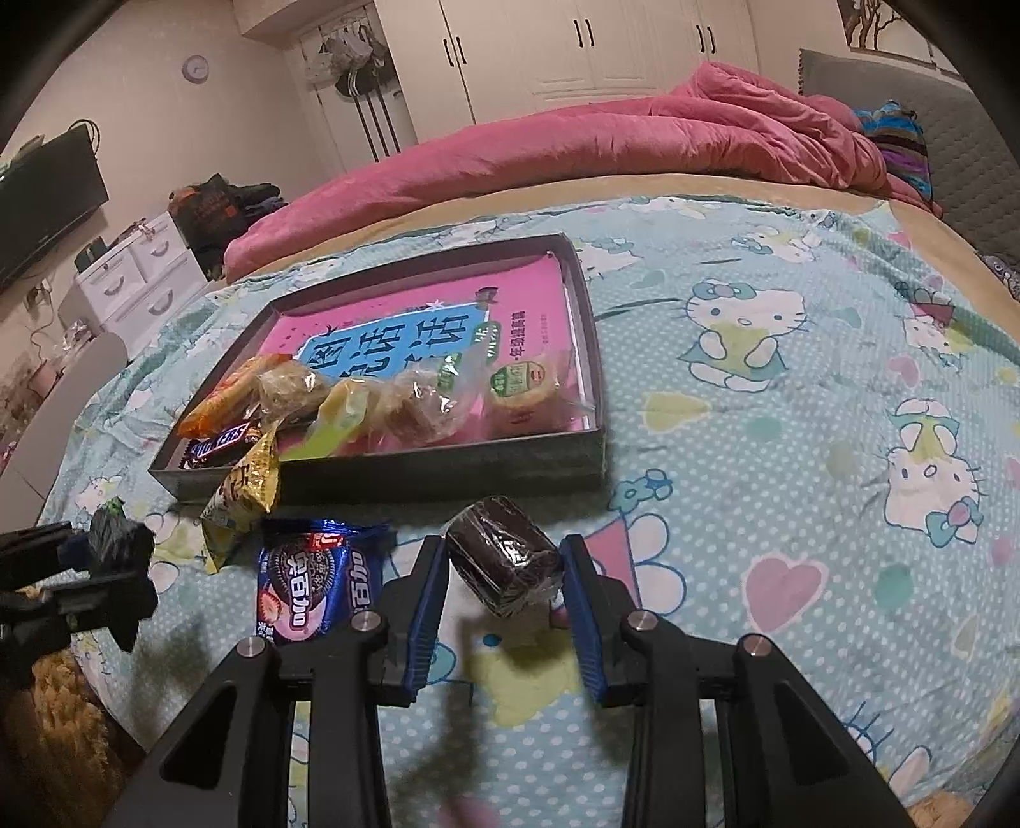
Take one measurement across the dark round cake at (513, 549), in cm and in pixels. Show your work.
True size ≈ 2.8 cm
Endpoints: (469, 587), (539, 528)
Size in pixels = √((539 - 469)² + (587 - 528)²) = 92 px
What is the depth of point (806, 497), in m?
0.128
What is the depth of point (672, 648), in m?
0.067
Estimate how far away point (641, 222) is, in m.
0.344
